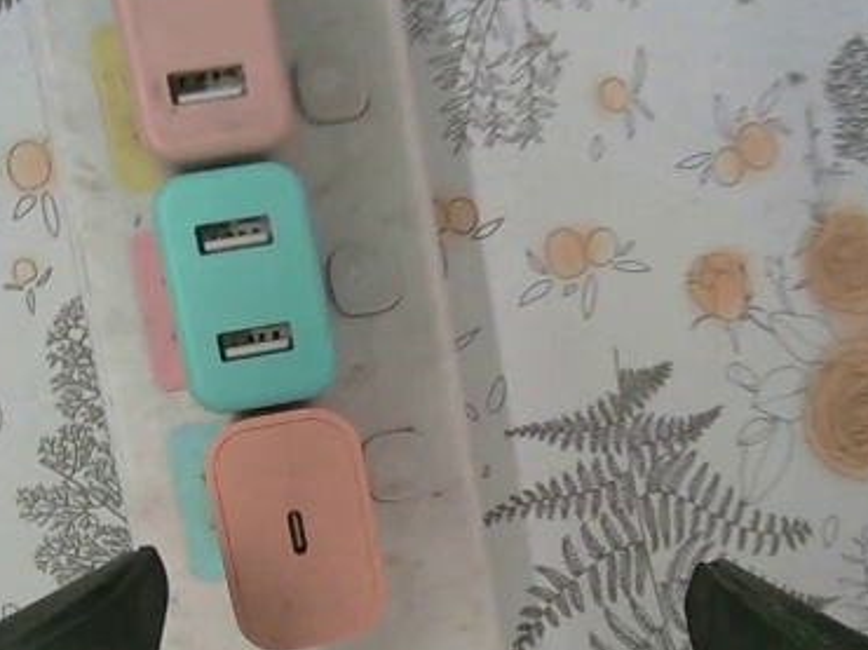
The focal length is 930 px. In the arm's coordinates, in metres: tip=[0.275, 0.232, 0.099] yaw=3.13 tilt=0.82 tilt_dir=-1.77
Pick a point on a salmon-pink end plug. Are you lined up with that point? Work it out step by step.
Salmon-pink end plug: at (294, 529)
Going straight down, the gripper lands at: (374, 525)
Offset right in the picture ≈ -0.020 m
Offset up in the picture ≈ 0.006 m
Picture right, in the arm's axes = (cos(yaw), sin(yaw)) = (cos(3.13), sin(3.13)) = (-1.000, 0.012)
Picture up, in the arm's axes = (-sin(yaw), cos(yaw)) = (-0.012, -1.000)
Move = offset right * picture right + offset up * picture up = -0.020 * (-1.000, 0.012) + 0.006 * (-0.012, -1.000) = (0.020, -0.006) m
Target = tip + move = (0.275, 0.232) + (0.020, -0.006) = (0.295, 0.226) m
Distance to move = sqrt(0.020^2 + (-0.006)^2) = 0.021 m
Lined up (within 0.02 m)? 0.021 >= 0.02, so no
